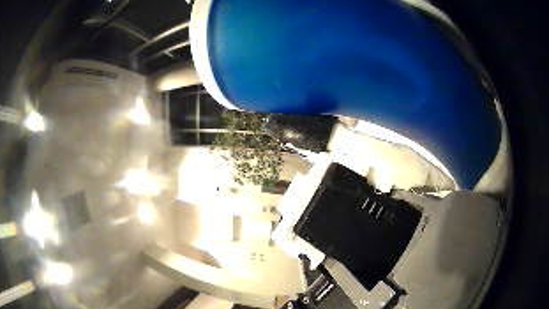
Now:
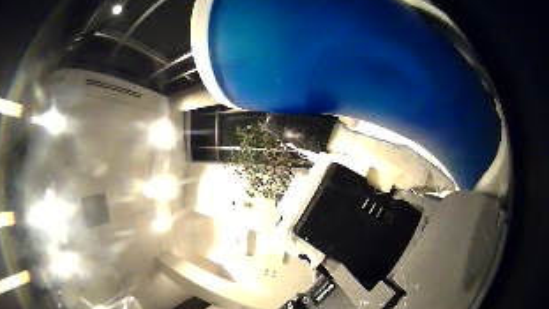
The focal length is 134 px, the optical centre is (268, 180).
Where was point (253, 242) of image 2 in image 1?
[239, 228]
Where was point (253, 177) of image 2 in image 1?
[240, 162]
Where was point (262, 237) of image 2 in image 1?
[248, 222]
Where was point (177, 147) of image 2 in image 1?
[156, 131]
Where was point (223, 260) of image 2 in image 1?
[208, 247]
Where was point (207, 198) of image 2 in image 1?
[190, 185]
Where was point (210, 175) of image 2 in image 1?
[193, 160]
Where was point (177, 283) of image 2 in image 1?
[165, 275]
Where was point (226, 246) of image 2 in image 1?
[212, 233]
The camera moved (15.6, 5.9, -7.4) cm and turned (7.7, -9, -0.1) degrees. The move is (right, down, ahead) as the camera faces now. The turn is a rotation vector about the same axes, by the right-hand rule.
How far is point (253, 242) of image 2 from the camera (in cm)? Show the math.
Match in image 1: (239, 228)
Lens distortion: small
Without the rotation = (239, 228) rotated by (-7.7, 9, 0.1) degrees = (259, 248)
Disparity in x = 259 - 253 = 6 px, too small to triangulate
Depth by eye ≈ 333.1 cm
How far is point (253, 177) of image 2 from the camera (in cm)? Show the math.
Match in image 1: (240, 162)
Lens distortion: small
Without the rotation = (240, 162) rotated by (-7.7, 9, 0.1) degrees = (262, 180)
Disparity in x = 262 - 253 = 9 px, too small to triangulate
Depth by eye ≈ 220.2 cm
